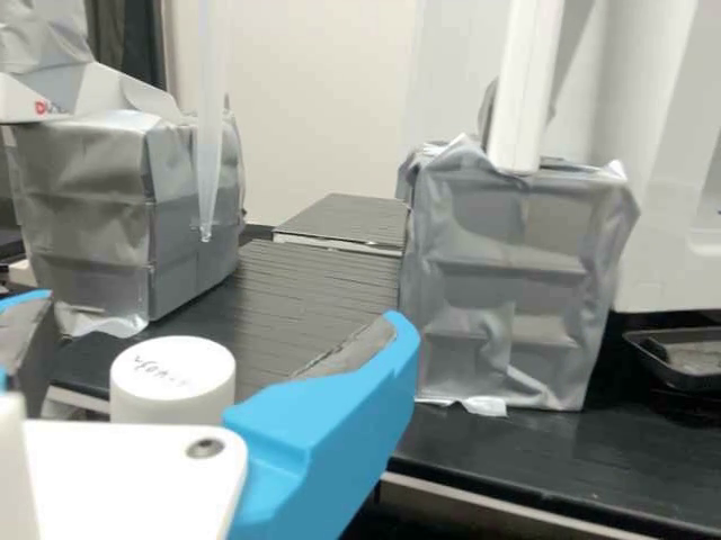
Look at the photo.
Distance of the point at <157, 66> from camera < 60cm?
Nope
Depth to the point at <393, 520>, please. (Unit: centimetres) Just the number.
20.8
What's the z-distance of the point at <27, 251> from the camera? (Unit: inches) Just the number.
11.8
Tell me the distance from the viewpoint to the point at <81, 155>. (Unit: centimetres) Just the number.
27.1
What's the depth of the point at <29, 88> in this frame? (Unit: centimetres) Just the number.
26.5
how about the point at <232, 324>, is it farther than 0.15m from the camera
Yep
